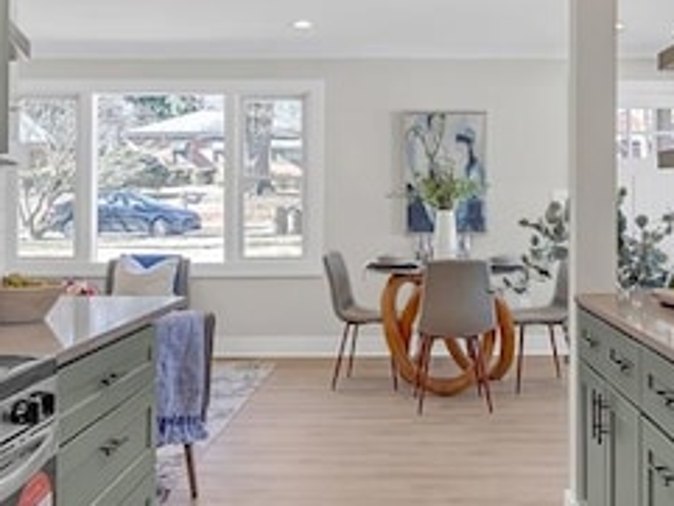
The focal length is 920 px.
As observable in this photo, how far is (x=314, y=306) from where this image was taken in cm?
743

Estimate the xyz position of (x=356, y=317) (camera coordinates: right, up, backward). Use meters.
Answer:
(0.14, -0.43, -6.24)

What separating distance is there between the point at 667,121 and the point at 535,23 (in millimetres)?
1874

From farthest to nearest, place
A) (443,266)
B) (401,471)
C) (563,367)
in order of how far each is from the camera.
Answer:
(563,367) → (443,266) → (401,471)

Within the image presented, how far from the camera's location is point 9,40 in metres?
2.71

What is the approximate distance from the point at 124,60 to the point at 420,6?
111 inches

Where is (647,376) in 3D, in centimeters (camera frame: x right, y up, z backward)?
(81, -32, -235)

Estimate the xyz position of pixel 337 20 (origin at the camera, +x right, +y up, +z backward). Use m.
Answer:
(0.01, 1.58, -6.18)

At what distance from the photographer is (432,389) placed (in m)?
5.84

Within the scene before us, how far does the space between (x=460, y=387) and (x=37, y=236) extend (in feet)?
12.4

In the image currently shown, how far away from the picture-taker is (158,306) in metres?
2.94

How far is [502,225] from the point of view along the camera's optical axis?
734 centimetres

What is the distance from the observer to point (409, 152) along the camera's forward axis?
7.31m

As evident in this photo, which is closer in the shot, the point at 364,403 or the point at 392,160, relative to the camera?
the point at 364,403

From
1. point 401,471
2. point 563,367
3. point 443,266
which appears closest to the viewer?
point 401,471

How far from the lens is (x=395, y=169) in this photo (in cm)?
734

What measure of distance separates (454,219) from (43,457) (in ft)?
16.7

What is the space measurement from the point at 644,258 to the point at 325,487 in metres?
2.92

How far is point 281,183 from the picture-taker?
24.4 feet

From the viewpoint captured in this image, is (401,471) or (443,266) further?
(443,266)

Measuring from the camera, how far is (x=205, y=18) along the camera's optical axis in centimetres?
610

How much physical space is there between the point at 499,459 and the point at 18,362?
9.67ft
